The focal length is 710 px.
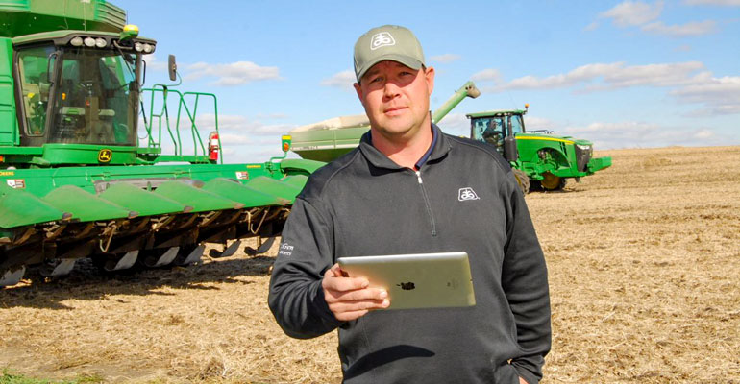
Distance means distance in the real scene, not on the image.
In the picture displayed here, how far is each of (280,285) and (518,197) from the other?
0.73 meters

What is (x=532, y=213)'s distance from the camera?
15.4m

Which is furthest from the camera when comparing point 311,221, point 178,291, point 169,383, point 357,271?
point 178,291

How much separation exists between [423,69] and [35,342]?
501cm

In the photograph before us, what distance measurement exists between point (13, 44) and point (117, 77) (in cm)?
121

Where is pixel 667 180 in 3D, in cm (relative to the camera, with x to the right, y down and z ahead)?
(965, -36, 2311)

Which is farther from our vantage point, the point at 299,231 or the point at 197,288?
the point at 197,288

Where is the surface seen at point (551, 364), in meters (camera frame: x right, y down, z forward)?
(1.18, 1.12, 4.62)

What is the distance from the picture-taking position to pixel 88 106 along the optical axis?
8.55m

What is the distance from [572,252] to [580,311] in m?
3.71

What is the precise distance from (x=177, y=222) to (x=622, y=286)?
15.0 ft

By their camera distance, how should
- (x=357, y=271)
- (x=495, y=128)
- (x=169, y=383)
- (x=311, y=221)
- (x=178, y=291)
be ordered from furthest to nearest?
1. (x=495, y=128)
2. (x=178, y=291)
3. (x=169, y=383)
4. (x=311, y=221)
5. (x=357, y=271)

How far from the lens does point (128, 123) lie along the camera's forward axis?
9055mm

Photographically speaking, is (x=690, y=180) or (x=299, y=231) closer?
(x=299, y=231)

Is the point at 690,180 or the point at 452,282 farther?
the point at 690,180

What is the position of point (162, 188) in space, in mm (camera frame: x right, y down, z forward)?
(-2183, -35, 7508)

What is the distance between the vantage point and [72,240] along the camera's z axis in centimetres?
687

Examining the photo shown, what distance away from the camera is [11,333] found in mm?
6121

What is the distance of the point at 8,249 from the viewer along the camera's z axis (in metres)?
6.68

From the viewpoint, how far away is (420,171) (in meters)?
1.96

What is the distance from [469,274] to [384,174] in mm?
447

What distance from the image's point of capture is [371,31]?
1993 millimetres

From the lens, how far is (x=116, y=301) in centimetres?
742
